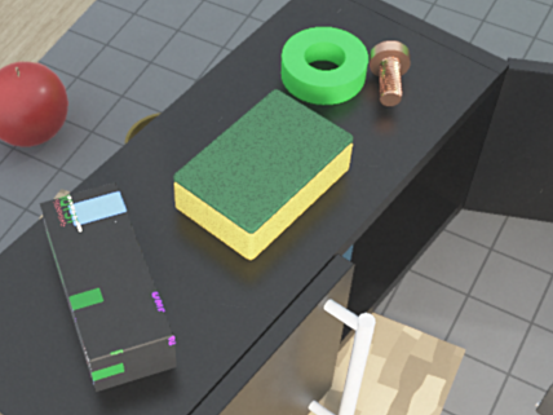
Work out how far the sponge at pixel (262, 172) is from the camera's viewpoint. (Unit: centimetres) Approx. 67.8 cm
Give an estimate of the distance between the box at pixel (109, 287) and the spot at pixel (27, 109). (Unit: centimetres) Approx. 36.2 cm
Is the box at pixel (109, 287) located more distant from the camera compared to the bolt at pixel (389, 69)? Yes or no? No
